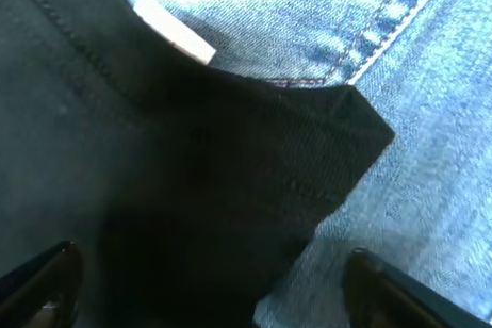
gripper advance to level with the small white tag:
30 mm
the denim near (x=449, y=207) from gripper fingertips:
68 mm
the small white tag sideways distance from gripper:
9 mm to the left
